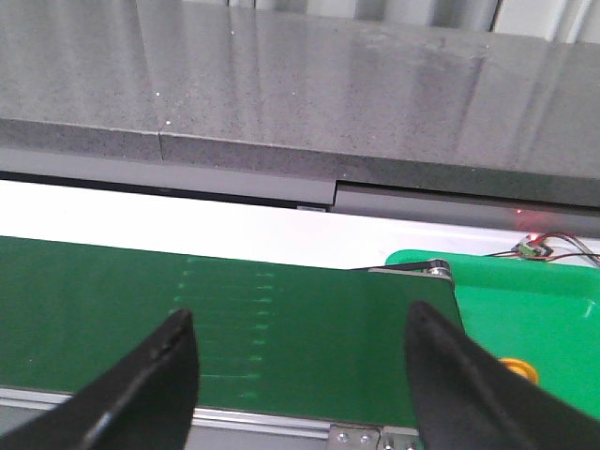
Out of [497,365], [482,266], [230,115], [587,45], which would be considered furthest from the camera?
[587,45]

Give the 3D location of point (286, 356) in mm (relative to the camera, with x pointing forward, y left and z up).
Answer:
(350, 8, -108)

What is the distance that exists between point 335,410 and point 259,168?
0.327 metres

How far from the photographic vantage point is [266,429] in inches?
12.60

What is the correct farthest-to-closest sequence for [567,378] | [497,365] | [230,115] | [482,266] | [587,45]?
[587,45] → [230,115] → [482,266] → [567,378] → [497,365]

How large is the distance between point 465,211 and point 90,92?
522 mm

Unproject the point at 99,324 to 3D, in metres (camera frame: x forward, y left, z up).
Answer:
(0.362, 0.153, -0.086)

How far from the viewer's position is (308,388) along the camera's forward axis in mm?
330

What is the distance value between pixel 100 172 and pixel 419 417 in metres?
0.579

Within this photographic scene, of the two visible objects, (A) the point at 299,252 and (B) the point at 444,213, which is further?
(B) the point at 444,213

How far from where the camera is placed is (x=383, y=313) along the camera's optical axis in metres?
0.390

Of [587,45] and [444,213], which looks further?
[587,45]

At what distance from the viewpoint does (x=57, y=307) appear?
1.222 ft

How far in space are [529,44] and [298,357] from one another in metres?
0.915

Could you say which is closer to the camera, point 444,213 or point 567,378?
point 567,378

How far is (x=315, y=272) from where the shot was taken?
0.422m

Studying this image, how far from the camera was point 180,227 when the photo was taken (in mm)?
565

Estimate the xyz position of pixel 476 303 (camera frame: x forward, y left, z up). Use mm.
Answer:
(500, -193, -96)

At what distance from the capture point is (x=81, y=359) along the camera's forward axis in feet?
1.103

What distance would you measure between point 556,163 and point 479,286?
0.188 meters

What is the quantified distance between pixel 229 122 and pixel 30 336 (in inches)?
13.32

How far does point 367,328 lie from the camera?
377 millimetres

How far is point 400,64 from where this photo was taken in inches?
32.25
